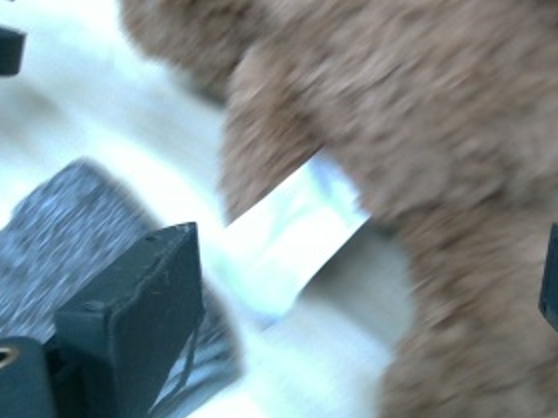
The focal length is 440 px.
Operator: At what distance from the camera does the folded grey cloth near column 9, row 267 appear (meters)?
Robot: 0.224 m.
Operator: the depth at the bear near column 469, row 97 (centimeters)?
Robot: Maybe 14.5 cm.
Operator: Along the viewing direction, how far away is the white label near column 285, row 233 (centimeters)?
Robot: About 17.8 cm from the camera.
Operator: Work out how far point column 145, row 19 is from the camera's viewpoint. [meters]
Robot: About 0.257 m from the camera.
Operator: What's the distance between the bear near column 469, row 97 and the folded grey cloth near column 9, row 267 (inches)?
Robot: Roughly 8.7 in in a straight line.
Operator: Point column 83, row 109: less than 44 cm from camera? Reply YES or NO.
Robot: YES
